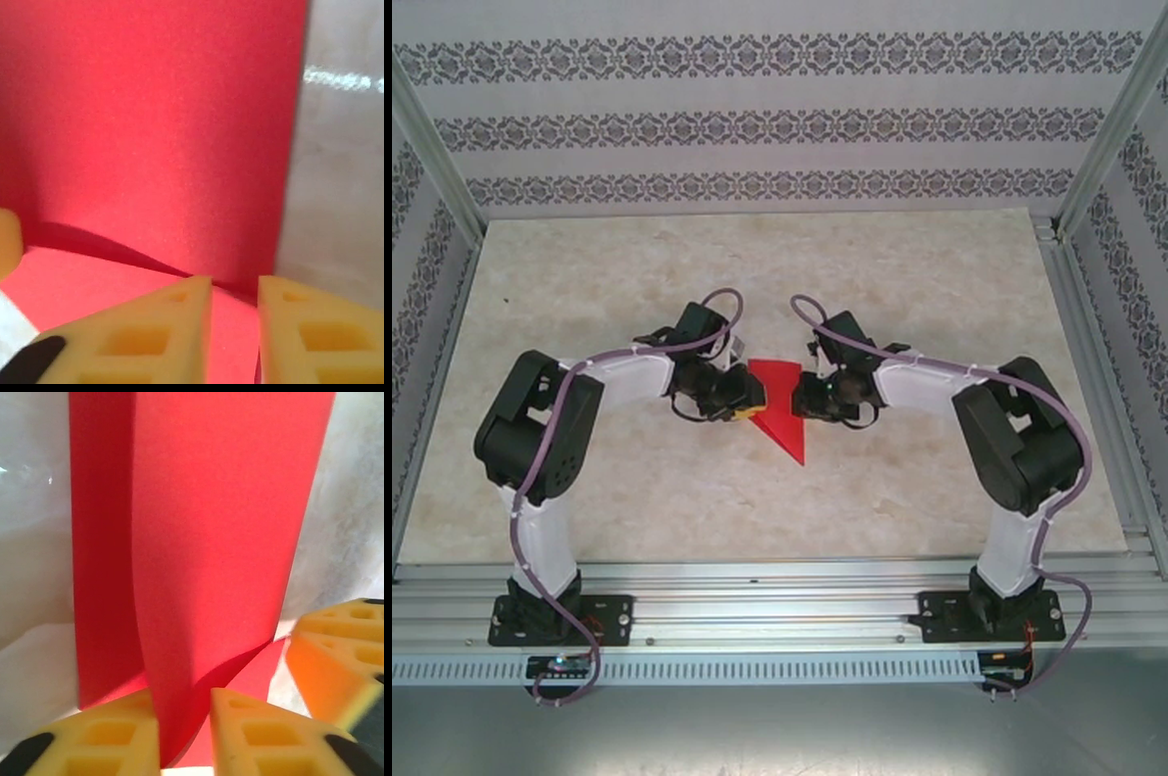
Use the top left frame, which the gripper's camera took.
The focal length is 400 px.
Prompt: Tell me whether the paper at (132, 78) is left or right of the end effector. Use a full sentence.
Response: With respect to the fingers, the paper at (132, 78) is located on the left.

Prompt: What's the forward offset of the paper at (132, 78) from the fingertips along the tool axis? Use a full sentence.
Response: Counting only the direction the gripper points, the paper at (132, 78) is ahead of the jaw tips by 1.3 in.

